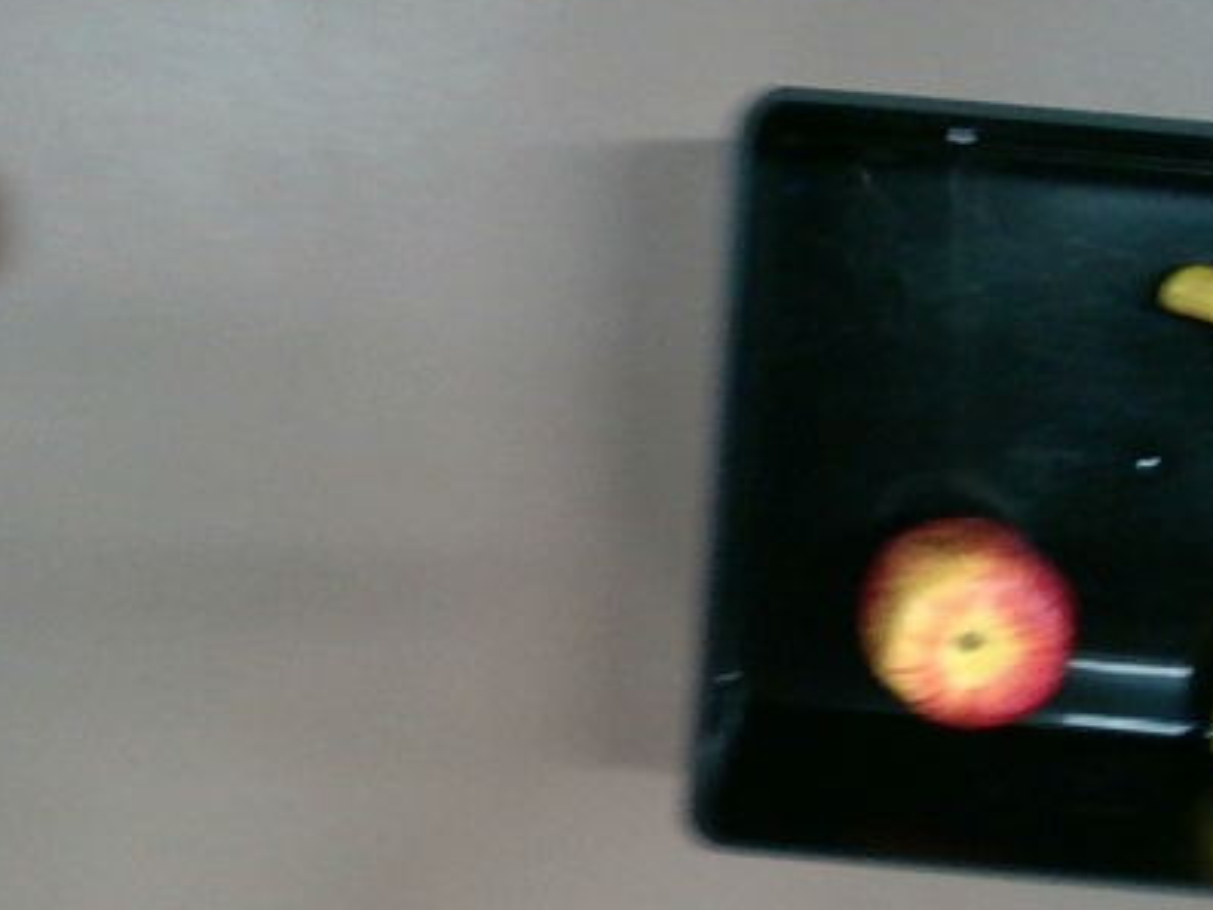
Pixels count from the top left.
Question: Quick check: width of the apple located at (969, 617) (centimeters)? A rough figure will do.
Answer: About 8 centimeters.

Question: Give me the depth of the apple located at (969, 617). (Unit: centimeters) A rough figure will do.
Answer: Around 41 centimeters.

